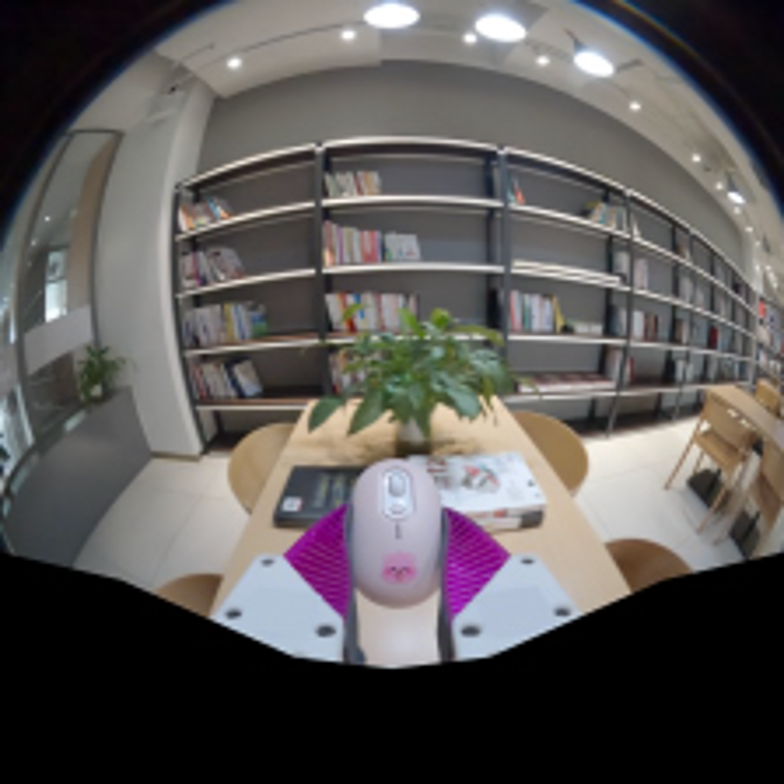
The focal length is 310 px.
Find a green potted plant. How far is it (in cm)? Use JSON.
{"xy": [421, 358], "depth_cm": 64.2}
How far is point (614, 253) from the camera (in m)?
1.792
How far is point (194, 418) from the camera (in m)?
2.008
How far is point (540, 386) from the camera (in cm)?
195.7
